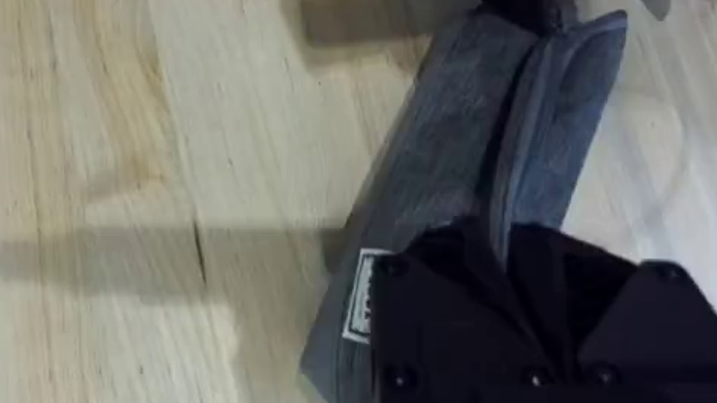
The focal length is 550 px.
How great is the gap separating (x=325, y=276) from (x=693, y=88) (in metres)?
0.250

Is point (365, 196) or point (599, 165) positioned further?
point (599, 165)

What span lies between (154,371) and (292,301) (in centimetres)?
6.8

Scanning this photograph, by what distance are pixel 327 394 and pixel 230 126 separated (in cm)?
13.5

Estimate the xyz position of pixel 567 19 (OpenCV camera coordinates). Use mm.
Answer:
(123, -107, 323)

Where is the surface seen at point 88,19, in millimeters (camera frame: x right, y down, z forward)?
(-131, -89, 269)

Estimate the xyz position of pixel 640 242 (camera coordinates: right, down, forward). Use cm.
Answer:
(15.6, 2.3, 30.6)

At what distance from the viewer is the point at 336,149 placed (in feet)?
0.924

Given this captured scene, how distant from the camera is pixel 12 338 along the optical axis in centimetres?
23.9

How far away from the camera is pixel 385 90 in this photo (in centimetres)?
29.3

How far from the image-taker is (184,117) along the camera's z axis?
0.269m

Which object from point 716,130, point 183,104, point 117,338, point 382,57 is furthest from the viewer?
point 716,130

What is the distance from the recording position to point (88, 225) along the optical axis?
0.828ft

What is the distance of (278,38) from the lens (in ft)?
0.939

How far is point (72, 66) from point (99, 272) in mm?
100

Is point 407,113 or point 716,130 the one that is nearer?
point 407,113

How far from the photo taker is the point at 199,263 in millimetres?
259

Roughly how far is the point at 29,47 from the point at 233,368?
0.585ft

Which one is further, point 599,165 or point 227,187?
point 599,165

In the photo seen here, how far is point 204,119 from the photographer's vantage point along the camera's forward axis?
27.1 centimetres

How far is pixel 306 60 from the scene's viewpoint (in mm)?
287

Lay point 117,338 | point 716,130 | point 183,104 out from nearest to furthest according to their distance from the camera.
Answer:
1. point 117,338
2. point 183,104
3. point 716,130

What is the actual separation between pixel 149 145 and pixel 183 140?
0.61 inches
